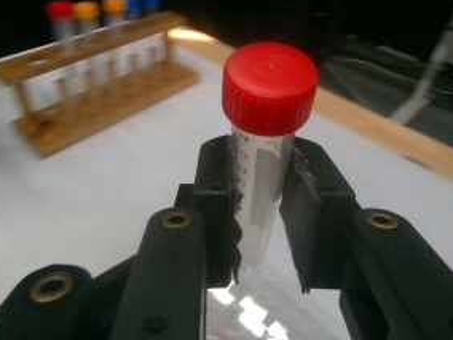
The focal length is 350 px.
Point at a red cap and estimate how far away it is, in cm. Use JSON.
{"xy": [270, 75], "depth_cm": 6.4}
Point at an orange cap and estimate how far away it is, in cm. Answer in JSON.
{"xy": [85, 8], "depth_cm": 36.9}
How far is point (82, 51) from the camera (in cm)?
38.0
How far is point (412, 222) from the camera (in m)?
0.337
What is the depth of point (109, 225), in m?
0.311
